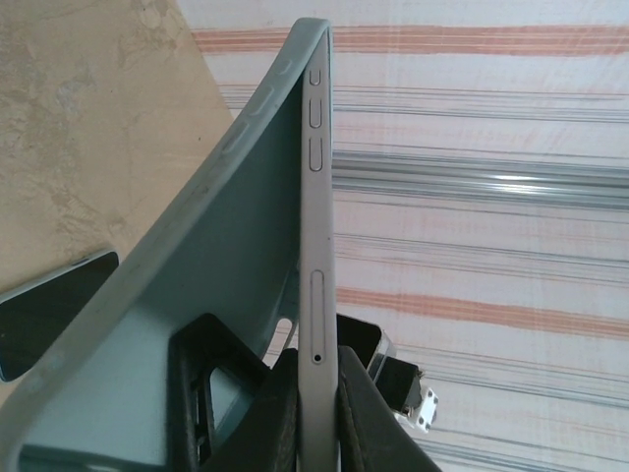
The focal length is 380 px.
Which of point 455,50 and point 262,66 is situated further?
point 262,66

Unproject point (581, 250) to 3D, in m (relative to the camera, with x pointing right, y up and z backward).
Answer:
(0.482, -0.030, -0.674)

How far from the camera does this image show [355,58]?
546 millimetres

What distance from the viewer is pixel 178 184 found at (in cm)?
55.0

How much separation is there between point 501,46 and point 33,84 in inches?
20.46

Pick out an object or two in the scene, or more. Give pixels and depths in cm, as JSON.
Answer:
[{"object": "phone case", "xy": [217, 295], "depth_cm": 12.4}]

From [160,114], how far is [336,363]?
49.3 centimetres

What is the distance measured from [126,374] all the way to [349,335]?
119 mm

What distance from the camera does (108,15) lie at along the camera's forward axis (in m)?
0.39

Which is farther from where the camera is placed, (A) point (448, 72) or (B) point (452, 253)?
(B) point (452, 253)

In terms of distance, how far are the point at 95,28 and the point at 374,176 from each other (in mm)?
528

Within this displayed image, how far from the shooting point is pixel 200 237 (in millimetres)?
105

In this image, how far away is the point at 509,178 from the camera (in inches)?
28.16

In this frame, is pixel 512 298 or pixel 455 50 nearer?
pixel 455 50

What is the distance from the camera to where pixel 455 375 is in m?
0.62

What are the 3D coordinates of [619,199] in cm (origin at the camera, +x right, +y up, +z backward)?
(56.1, 6.2, -68.7)

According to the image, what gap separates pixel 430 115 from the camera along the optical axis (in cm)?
62.5

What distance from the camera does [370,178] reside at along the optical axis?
0.77 metres
